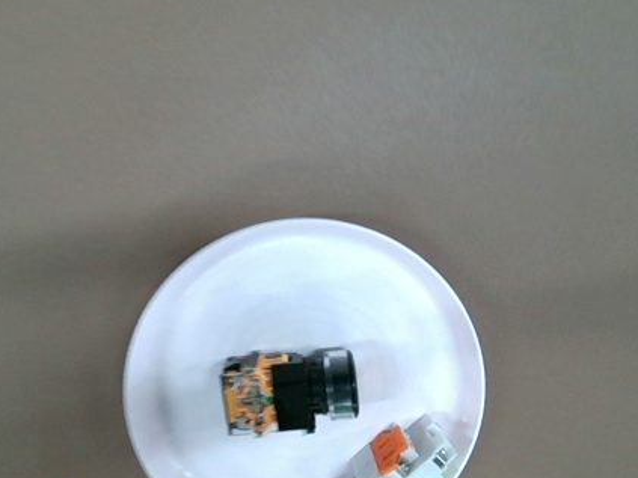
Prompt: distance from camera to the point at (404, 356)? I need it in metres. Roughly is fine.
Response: approximately 0.31 m

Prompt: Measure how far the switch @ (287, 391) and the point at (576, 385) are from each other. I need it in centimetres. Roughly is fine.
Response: approximately 16 cm

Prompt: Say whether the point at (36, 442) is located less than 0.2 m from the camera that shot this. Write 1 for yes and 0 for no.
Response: 0

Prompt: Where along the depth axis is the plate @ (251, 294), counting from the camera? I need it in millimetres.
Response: approximately 302 mm

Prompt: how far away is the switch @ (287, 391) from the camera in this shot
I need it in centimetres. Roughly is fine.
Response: approximately 28 cm

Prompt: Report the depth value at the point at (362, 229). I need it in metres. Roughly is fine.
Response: approximately 0.29 m

